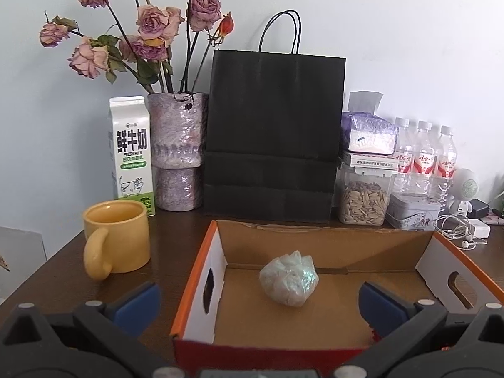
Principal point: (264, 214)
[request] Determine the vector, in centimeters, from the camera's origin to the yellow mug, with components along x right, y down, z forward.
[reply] (-18.6, 5.1, 37.5)
